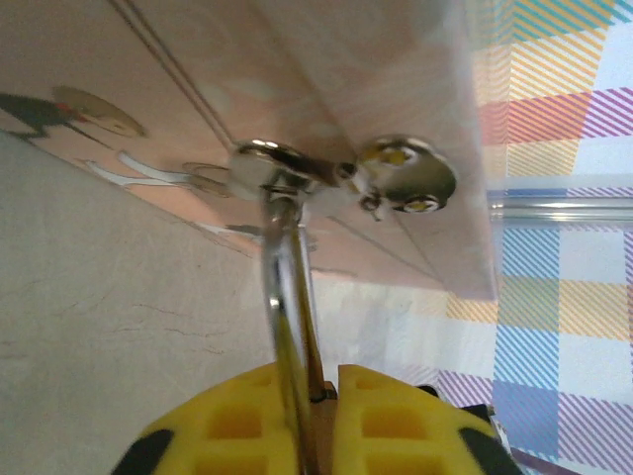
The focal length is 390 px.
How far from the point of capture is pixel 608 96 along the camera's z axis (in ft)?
1.49

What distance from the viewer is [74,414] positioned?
91 mm

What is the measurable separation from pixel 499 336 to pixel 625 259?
226 mm

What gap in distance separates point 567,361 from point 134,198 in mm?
671

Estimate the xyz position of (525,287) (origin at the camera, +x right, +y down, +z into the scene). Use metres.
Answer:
(0.358, 0.081, 0.643)

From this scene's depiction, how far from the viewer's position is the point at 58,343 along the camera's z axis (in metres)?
0.09

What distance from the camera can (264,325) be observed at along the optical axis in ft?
0.53

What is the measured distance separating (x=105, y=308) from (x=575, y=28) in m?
0.49

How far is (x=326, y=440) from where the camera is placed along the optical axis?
0.07 meters

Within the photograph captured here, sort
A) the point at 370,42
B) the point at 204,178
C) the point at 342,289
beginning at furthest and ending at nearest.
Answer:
the point at 342,289 → the point at 204,178 → the point at 370,42

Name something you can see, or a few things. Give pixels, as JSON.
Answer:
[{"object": "padlock", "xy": [287, 287]}]

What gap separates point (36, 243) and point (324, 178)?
6.3cm

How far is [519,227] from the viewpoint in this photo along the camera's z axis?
27.08 inches

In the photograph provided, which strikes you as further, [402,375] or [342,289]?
[402,375]

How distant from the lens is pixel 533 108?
19.39 inches

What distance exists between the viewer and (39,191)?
0.08 metres

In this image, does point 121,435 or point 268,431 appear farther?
point 121,435

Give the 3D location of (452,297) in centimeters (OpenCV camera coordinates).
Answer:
(25.0, 10.3, 68.3)
